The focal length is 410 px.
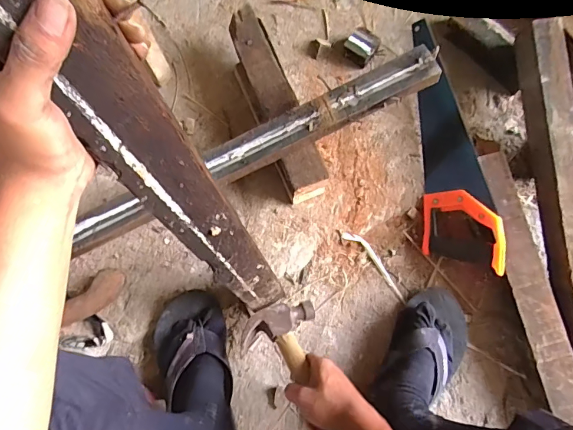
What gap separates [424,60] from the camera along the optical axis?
0.57 meters

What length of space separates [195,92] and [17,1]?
1.835 feet

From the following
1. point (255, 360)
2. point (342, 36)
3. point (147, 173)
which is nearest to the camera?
point (147, 173)

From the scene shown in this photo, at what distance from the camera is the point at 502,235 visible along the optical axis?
1.987 ft

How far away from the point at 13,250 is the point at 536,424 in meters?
0.51

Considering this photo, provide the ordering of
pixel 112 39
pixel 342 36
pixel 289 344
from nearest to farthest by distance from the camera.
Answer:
pixel 112 39 < pixel 289 344 < pixel 342 36

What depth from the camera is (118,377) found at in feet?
1.55

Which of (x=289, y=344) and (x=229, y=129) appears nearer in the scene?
(x=289, y=344)

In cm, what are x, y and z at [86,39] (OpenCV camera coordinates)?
(-10.5, -9.2, 21.4)

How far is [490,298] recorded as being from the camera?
657mm

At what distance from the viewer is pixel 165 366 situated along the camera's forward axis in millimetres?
624

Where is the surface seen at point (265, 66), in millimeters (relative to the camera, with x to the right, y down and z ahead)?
(-34, -238, 655)

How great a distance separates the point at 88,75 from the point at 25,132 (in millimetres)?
47

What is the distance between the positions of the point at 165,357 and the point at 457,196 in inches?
20.53

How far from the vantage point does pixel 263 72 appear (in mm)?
656

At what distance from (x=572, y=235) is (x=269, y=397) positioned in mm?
522

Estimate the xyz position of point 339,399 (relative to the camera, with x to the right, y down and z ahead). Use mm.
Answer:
(62, 214, 473)

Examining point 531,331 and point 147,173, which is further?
point 531,331

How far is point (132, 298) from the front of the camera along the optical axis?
65.2 cm

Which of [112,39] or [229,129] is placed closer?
[112,39]

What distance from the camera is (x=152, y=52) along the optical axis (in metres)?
0.66

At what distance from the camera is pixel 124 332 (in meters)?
0.64

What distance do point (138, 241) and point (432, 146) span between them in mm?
590
